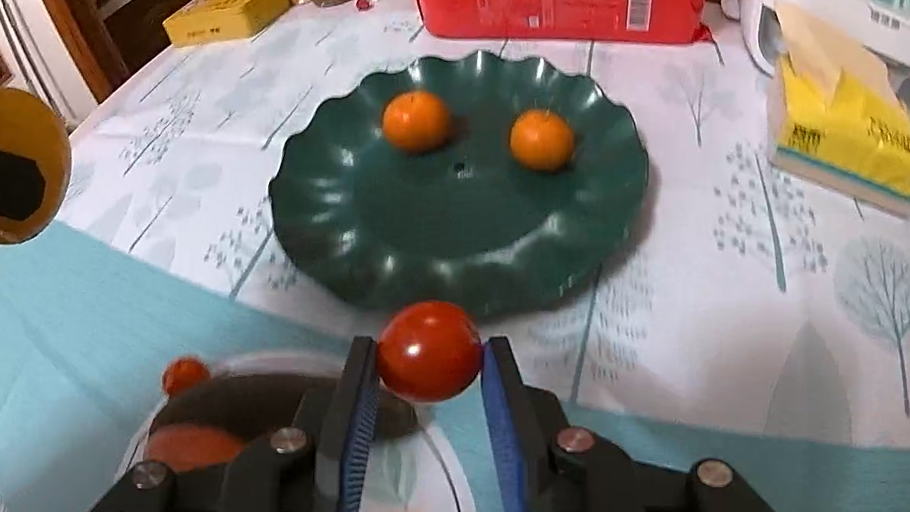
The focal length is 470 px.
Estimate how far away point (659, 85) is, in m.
0.35
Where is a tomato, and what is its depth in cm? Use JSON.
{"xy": [429, 352], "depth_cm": 11.3}
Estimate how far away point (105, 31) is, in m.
1.04
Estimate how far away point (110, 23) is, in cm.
109.0
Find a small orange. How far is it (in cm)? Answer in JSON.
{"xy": [416, 120], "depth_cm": 30.8}
